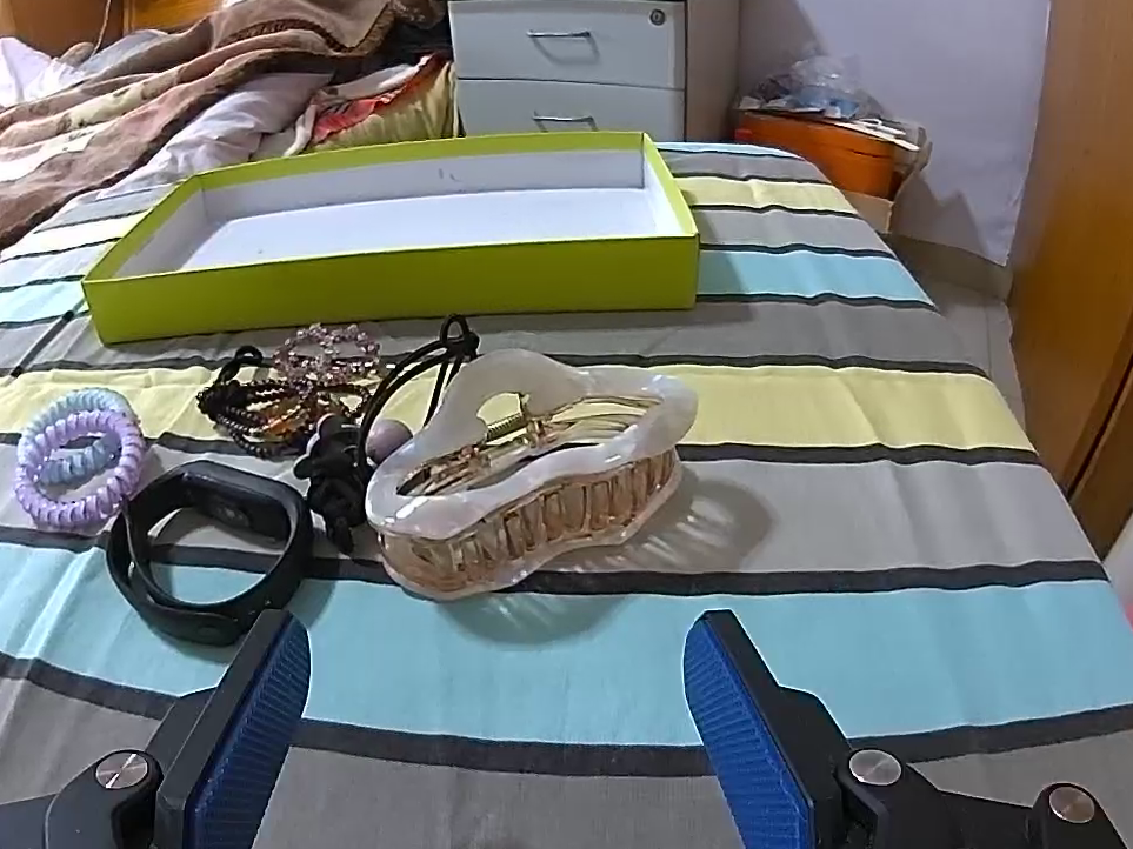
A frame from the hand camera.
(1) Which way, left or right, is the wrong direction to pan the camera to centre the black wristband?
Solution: right
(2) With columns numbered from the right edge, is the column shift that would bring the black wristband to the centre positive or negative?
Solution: negative
